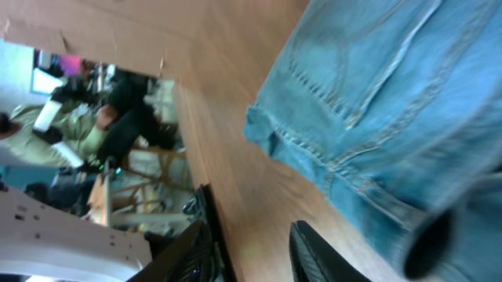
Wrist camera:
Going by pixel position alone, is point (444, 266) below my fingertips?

Yes

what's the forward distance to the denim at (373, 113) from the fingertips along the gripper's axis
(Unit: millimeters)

About 138 mm

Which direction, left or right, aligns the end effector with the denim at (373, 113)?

Right

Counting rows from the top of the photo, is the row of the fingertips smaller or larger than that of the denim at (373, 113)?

Larger

